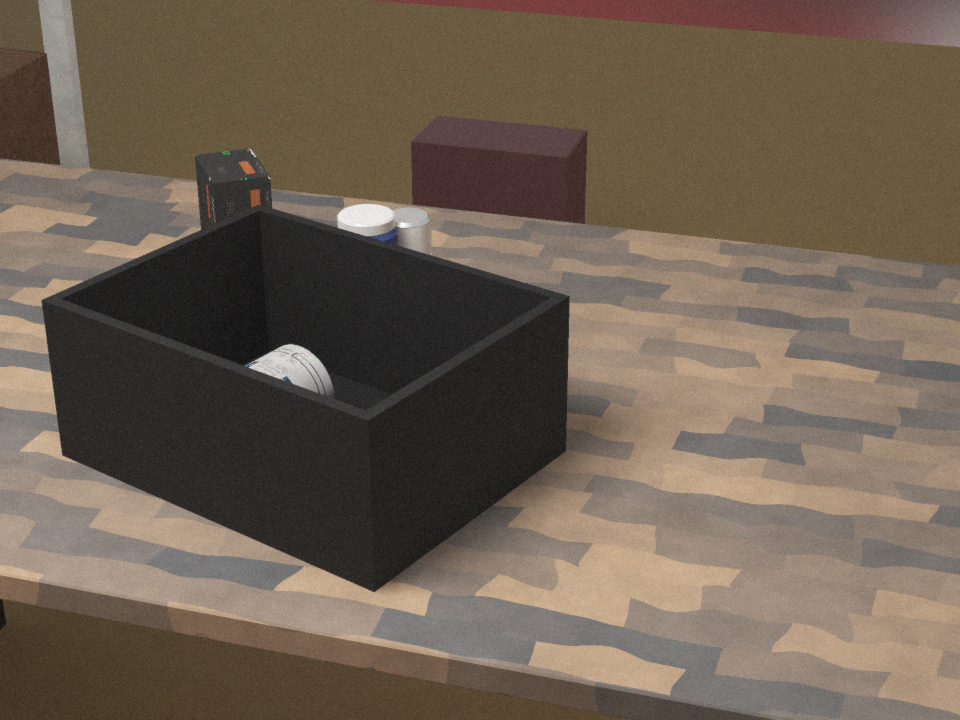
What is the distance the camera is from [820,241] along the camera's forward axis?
4321mm

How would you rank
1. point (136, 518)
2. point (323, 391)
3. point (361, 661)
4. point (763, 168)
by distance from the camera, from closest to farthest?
1. point (361, 661)
2. point (136, 518)
3. point (323, 391)
4. point (763, 168)

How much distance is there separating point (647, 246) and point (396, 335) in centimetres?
51.0

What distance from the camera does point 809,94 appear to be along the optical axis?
540.3cm

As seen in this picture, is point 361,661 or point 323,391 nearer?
point 361,661

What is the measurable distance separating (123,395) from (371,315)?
0.29 metres

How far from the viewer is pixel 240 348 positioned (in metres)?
1.82

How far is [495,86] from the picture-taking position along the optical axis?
5.49 m

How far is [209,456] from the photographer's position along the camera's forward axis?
1.51 meters

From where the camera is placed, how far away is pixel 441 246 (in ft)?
6.97

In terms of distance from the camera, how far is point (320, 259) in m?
1.75

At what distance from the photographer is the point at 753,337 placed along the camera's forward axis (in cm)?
188.9

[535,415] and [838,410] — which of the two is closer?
[535,415]

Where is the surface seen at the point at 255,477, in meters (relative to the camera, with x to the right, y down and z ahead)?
(-0.200, 0.104, 1.486)

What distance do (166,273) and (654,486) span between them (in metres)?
0.54

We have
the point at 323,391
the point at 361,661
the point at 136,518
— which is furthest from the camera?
the point at 323,391

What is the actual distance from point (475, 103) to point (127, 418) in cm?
387.4

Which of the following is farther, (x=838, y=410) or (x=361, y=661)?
(x=838, y=410)

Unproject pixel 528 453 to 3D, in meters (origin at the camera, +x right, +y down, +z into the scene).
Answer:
(0.046, 0.090, 1.602)

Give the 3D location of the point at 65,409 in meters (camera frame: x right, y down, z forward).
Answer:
(-0.403, 0.048, 1.624)

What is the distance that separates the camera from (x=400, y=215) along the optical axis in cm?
186.2

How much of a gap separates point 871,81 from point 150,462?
14.383 ft

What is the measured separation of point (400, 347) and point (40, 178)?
0.85 meters
